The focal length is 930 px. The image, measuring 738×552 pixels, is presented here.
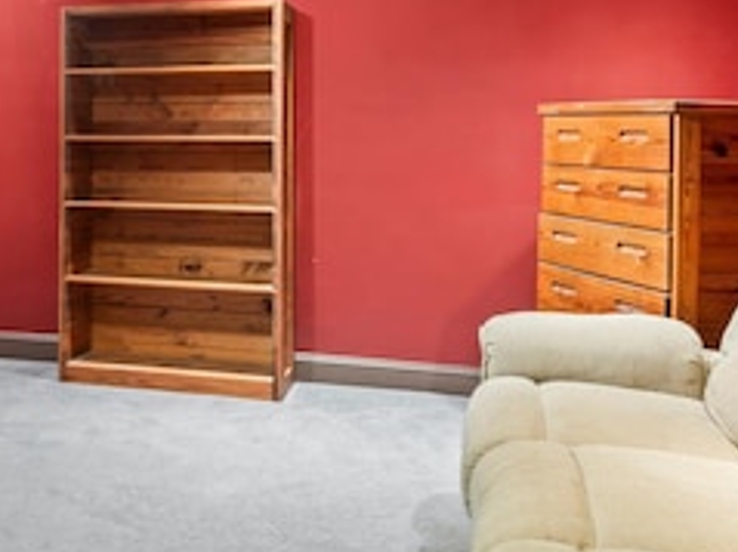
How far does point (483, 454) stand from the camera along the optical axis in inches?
83.2

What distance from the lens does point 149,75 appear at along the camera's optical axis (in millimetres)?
4060

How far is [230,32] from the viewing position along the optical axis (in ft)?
13.1

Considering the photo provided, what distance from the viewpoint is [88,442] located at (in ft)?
10.6

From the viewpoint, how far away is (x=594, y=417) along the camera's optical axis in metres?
2.28

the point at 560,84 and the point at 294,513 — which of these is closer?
the point at 294,513

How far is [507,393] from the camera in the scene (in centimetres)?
241

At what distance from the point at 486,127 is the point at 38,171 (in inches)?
79.9

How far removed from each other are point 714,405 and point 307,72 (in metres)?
2.23

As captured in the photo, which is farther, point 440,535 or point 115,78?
point 115,78

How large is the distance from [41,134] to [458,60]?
75.5 inches

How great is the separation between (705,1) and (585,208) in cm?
107

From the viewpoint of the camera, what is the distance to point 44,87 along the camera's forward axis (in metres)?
4.11

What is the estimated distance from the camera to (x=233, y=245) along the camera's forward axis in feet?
13.4

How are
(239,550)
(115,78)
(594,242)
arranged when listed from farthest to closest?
(115,78) → (594,242) → (239,550)

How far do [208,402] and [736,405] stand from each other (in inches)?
82.5

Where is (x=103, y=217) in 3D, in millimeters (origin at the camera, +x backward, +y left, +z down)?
(-4167, 1226, -264)

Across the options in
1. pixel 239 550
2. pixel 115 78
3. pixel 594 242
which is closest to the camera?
pixel 239 550

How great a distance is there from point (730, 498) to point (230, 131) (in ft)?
8.72

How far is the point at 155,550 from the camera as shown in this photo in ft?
8.09

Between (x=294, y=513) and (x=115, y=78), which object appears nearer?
(x=294, y=513)

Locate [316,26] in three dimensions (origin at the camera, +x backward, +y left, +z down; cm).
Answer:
(-400, 23, -109)

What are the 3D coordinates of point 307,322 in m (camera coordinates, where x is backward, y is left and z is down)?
(-4.18, 0.29, 0.19)
